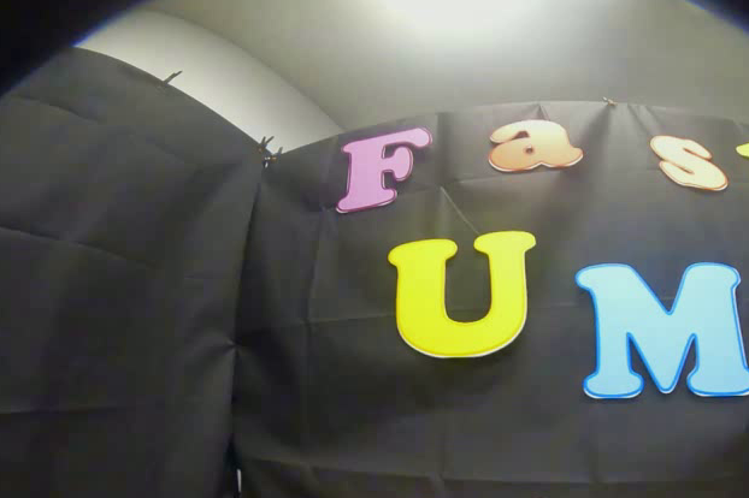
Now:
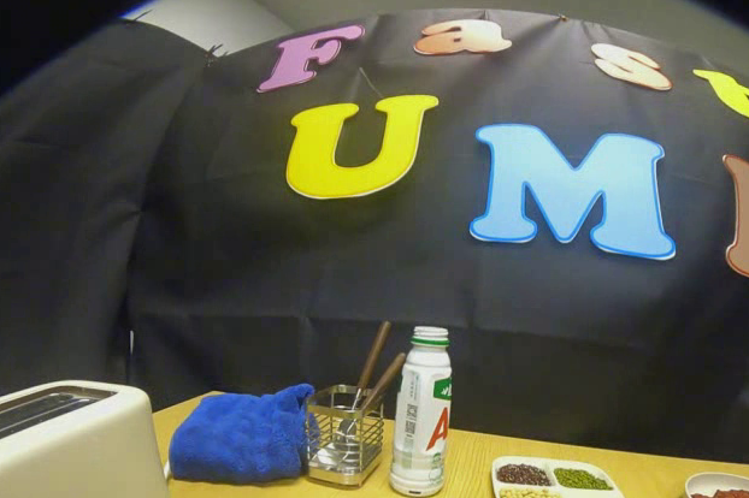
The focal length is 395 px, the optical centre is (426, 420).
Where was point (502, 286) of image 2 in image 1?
[618, 437]
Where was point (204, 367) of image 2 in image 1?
out of view
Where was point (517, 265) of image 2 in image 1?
[627, 418]
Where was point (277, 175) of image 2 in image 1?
[387, 323]
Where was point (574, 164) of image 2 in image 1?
[667, 306]
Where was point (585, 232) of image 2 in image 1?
[683, 380]
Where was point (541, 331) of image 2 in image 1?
[652, 473]
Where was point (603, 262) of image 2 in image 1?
[699, 405]
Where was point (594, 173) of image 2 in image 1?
[685, 315]
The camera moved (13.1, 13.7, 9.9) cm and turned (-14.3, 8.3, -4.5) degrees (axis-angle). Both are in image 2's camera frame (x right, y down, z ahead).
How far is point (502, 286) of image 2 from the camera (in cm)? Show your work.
In image 1: (618, 437)
Lens distortion: too large to triangulate
Estimated depth ~ 59.7 cm
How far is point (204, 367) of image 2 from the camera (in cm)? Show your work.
In image 1: out of view, so can't triangulate
Estimated depth ~ 74.7 cm
